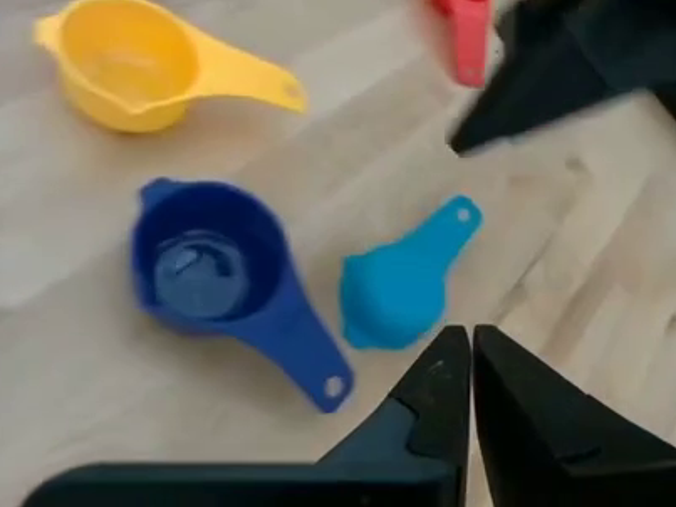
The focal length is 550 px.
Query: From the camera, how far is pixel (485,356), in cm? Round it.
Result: 9 centimetres
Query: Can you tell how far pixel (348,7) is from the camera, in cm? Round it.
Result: 45 centimetres
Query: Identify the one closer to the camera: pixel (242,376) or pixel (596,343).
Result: Pixel (242,376)
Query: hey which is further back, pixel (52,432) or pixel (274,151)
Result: Pixel (274,151)
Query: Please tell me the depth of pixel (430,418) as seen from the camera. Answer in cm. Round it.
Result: 7 centimetres
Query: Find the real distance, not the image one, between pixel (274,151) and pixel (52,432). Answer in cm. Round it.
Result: 20 centimetres
